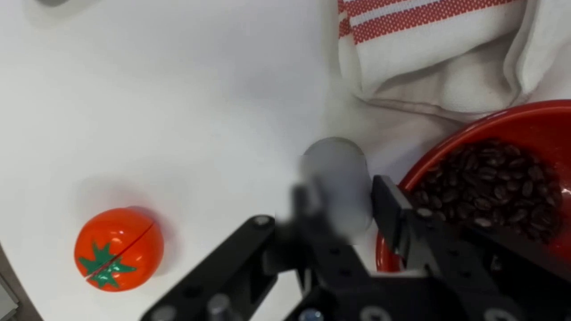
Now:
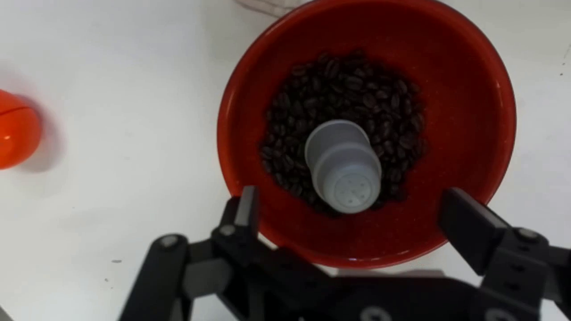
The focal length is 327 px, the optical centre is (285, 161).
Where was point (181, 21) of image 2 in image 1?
[302, 126]
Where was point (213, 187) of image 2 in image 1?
hidden
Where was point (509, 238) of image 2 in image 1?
on the gripper
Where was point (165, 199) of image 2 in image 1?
[282, 289]
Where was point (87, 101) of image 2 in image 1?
[205, 206]
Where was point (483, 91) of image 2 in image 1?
out of view
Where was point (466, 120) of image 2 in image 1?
out of view
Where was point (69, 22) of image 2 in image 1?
[188, 136]
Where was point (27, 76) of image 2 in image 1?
[144, 188]
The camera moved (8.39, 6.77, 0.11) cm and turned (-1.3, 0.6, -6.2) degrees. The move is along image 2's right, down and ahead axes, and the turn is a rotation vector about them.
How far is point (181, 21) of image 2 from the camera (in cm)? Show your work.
In image 1: (302, 126)
Lens distortion: small
Without the rotation = (302, 126) rotated by (1.3, -0.6, 6.2) degrees = (303, 120)
Parallax in x = 303 - 181 = 122 px
Pixels from centre = 303 - 285 = 18 px
Depth = (focal length · move right - pixels from centre · move ahead) / parallax = (327 · 8.39 - 18 · 0.11) / 122 = (2743.53 - 1.98) / 122 = 2741.55 / 122 = 22.5 cm
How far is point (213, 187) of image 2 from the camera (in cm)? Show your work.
In image 1: hidden, so can't triangulate
Estimated depth ≈ 26.7 cm
